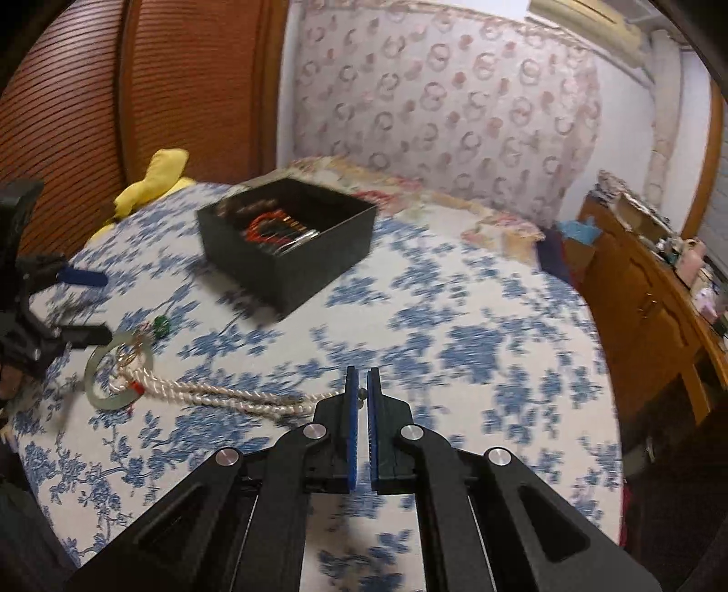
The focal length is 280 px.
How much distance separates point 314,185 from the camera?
284 millimetres

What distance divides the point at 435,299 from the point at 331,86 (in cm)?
219.3

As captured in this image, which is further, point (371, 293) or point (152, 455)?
point (371, 293)

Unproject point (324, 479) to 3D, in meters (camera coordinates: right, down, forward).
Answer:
(-0.011, 0.048, 0.067)

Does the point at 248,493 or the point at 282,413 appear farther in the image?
the point at 282,413

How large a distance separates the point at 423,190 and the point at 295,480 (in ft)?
4.619

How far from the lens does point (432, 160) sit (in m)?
1.813

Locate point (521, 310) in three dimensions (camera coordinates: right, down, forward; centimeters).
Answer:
(16.3, 0.4, 25.5)

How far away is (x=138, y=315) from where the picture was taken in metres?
0.194

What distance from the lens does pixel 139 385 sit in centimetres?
14.3

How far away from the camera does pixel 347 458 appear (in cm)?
7.4

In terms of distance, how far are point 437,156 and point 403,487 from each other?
6.995ft

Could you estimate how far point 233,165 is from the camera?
1081mm

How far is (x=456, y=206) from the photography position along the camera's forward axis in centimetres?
121.5

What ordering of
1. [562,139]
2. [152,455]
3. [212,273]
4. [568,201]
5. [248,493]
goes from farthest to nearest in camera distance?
1. [568,201]
2. [562,139]
3. [212,273]
4. [152,455]
5. [248,493]

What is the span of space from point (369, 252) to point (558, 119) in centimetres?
203.9

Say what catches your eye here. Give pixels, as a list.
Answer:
- wooden cabinet (646, 292)
- bangle (98, 392)
- pearl necklace (219, 394)

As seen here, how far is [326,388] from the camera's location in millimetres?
175
